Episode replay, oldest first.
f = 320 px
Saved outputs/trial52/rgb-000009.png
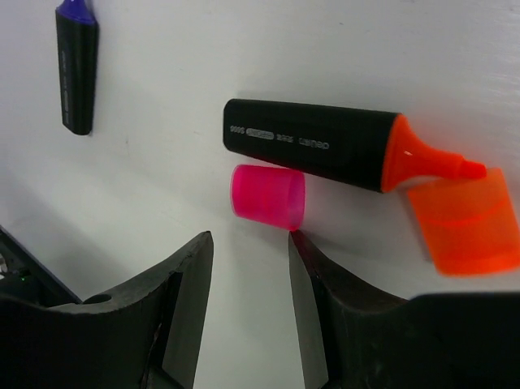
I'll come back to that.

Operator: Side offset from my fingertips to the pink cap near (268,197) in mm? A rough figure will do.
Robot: 8 millimetres right
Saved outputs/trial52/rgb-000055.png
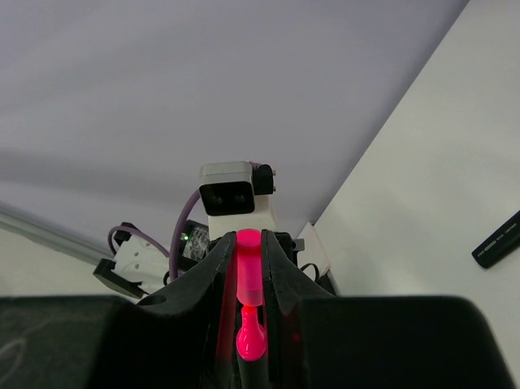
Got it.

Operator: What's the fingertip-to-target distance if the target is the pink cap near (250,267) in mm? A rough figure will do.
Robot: about 15 millimetres
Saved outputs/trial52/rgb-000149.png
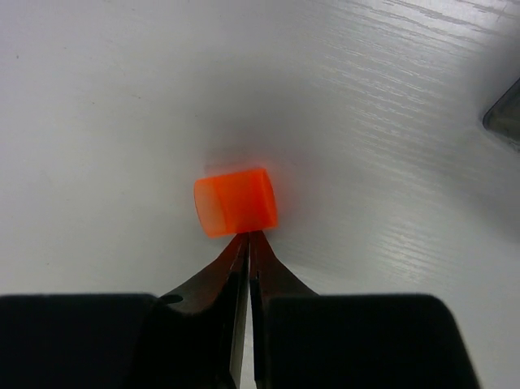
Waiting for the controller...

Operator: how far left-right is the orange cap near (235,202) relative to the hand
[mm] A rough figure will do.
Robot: 6 millimetres left
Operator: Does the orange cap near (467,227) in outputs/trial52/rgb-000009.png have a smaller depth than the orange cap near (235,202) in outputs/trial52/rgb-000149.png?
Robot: yes
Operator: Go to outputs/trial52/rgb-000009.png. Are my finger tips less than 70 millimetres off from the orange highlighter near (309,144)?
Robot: yes
